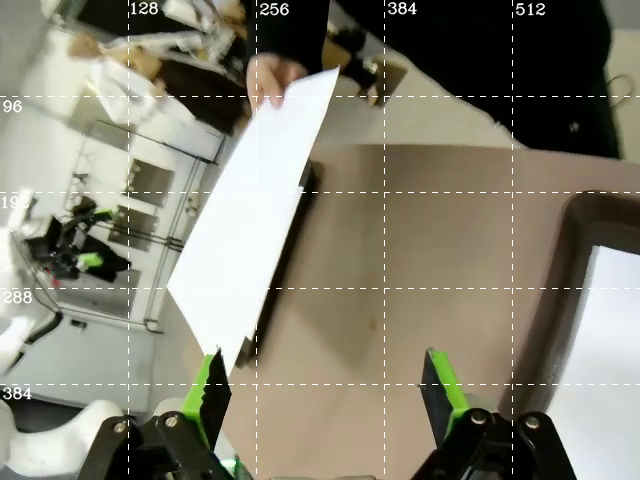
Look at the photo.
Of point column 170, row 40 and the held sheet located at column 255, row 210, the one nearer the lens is the held sheet located at column 255, row 210.
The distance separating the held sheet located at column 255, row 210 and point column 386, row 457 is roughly 0.308 m.
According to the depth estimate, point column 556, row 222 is 0.290 m from the camera.
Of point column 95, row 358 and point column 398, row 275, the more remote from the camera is point column 95, row 358.
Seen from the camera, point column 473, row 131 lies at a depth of 1.385 m.
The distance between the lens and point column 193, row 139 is 3.799 m.
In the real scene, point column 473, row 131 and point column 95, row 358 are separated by 4.714 m, point to point.
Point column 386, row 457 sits 0.364 m from the camera.
